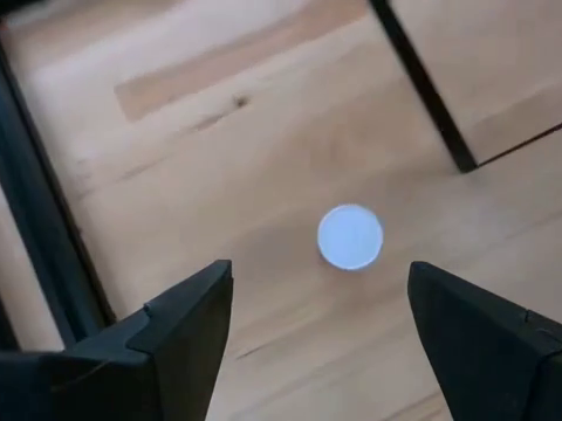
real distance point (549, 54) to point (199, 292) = 25 cm.
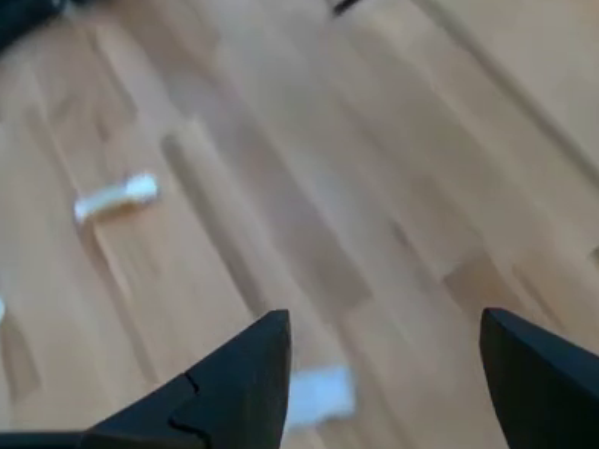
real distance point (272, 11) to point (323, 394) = 34 cm.
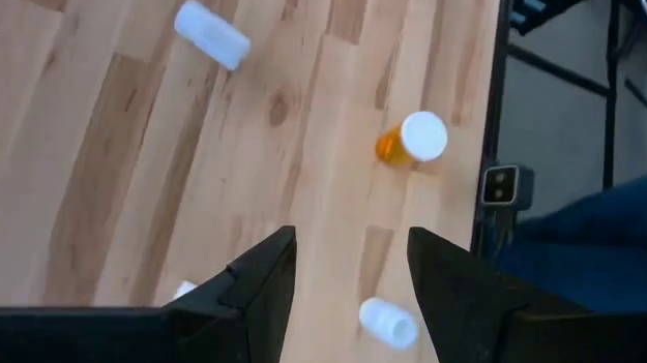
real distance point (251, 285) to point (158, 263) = 26 cm.
